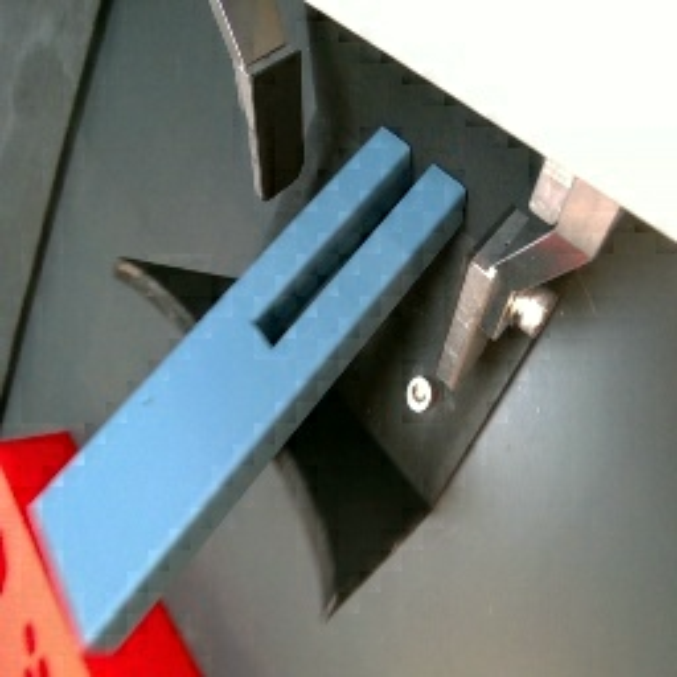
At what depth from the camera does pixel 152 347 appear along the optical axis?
0.872ft

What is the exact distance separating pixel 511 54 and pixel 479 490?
0.401 feet

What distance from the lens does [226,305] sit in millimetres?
137

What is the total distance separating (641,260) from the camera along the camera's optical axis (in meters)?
0.131

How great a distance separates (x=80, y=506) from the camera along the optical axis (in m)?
0.119

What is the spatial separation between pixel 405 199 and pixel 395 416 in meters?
0.064

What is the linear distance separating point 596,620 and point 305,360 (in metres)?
0.117

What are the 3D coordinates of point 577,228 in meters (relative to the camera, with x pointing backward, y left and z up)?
(-0.091, -0.055, 0.019)

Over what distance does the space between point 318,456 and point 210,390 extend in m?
0.040

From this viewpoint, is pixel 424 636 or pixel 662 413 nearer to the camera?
pixel 662 413

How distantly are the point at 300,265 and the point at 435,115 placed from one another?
0.192ft

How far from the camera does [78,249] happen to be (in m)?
0.316

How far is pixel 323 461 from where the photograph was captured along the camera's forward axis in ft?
0.457

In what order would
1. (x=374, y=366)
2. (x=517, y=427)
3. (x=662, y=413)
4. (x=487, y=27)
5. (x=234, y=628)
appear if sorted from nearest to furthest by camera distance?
(x=487, y=27), (x=662, y=413), (x=517, y=427), (x=374, y=366), (x=234, y=628)

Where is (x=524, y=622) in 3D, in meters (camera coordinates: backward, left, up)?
(-0.148, -0.070, -0.076)

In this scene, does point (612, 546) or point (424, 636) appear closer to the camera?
point (612, 546)

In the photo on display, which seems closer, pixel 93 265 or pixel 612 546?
pixel 612 546

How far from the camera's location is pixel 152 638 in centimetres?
24.0

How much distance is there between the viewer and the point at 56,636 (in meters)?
0.229

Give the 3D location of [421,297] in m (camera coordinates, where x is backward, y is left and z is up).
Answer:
(-0.162, -0.036, 0.013)

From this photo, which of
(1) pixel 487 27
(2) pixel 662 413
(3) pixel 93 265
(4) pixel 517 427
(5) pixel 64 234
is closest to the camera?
(1) pixel 487 27

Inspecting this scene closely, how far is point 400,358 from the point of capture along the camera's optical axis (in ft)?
0.546

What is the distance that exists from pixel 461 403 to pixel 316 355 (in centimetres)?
6.1
